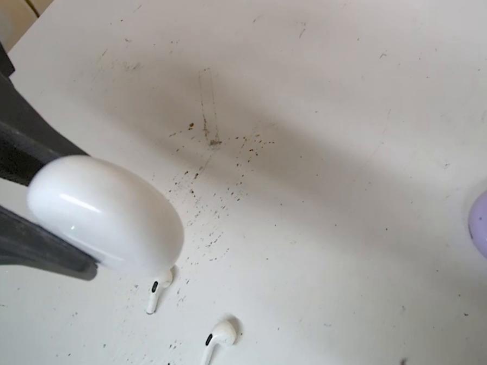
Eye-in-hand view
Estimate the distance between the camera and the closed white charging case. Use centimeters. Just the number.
10.7
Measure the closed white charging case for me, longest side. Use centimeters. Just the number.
4.8
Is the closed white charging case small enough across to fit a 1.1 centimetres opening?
No.
